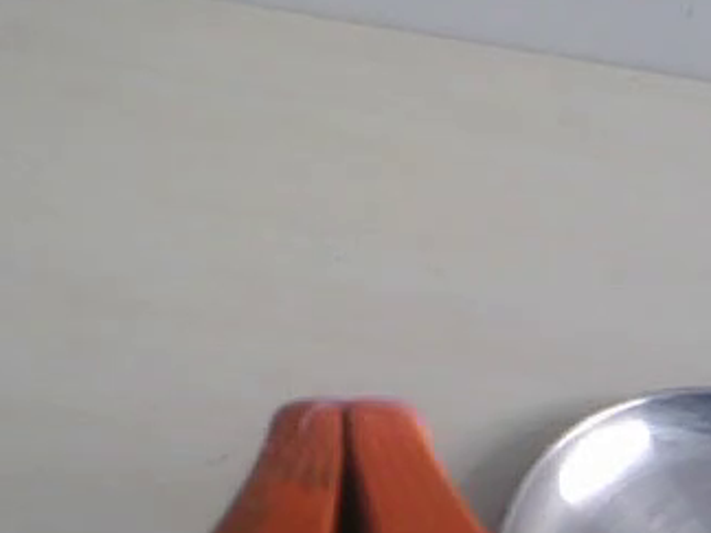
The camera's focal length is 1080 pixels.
Find how much deeper the spot at (60, 3) is than the spot at (181, 185) in this image. Answer in a sentence.
The depth of the spot at (60, 3) minus the depth of the spot at (181, 185) comes out to 9.5 cm.
Along the viewing direction, how far away is the spot at (88, 178)? Answer in a sentence.
By my estimate, the spot at (88, 178) is 43.8 cm from the camera.
For this image, is the spot at (352, 235) less than 84 cm away from the camera?
Yes
Check whether the spot at (115, 417) lies at a greater depth than the spot at (672, 354).
No
What's the camera's distance to the spot at (222, 297)? Answer in a sentence.
The depth of the spot at (222, 297) is 39.8 cm.
What's the spatial distance between the spot at (181, 185) and the spot at (115, 417)? Answer in a sentence.
The vector from the spot at (181, 185) to the spot at (115, 417) has a length of 12.4 cm.
Report the point-to-point distance between the spot at (352, 235) and the spot at (60, 3). Answer in a sentence.
From the spot at (352, 235) to the spot at (60, 3) it is 21.6 cm.
